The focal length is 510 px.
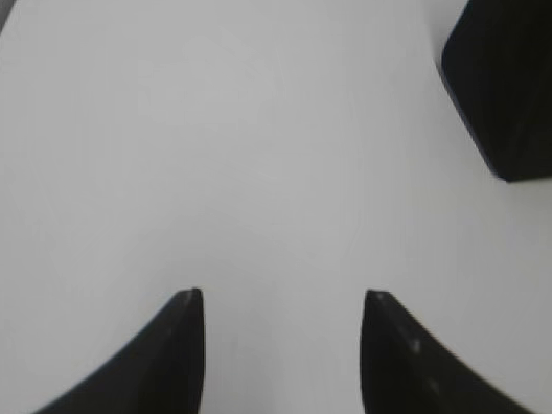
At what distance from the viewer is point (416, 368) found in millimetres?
85

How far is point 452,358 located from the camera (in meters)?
0.088

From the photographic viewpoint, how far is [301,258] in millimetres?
383

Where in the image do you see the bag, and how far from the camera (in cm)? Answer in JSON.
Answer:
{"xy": [533, 72], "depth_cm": 36.2}

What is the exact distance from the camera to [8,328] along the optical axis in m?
0.352

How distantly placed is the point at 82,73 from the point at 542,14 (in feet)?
1.293

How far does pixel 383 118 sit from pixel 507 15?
12.5 centimetres

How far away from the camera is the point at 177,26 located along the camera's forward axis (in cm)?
53.1

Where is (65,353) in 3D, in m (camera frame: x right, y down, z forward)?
(-0.139, 0.097, 0.343)

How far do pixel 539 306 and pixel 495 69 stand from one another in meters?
0.184

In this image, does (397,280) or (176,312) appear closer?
(176,312)

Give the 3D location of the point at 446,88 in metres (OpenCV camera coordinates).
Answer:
(0.161, -0.112, 0.483)

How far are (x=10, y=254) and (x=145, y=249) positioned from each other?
99 mm

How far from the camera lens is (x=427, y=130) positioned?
17.84 inches

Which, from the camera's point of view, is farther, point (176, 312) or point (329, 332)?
point (329, 332)

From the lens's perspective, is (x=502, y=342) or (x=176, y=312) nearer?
(x=176, y=312)

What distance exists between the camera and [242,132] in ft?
1.481

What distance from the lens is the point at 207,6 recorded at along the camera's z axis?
21.66 inches
